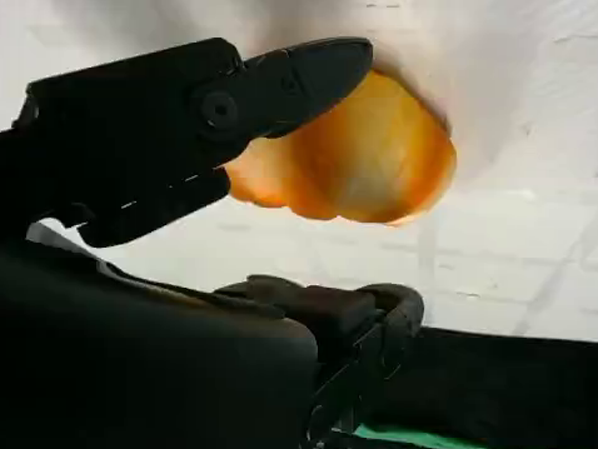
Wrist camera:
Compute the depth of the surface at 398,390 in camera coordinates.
Roughly 73 centimetres from the viewpoint.
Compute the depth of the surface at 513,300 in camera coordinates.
Roughly 39 centimetres from the viewpoint.
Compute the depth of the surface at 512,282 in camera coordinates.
Roughly 35 centimetres from the viewpoint.
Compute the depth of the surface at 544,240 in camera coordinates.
Roughly 28 centimetres from the viewpoint.
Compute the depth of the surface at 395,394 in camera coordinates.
Roughly 73 centimetres from the viewpoint.
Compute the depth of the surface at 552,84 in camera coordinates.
Roughly 17 centimetres from the viewpoint.
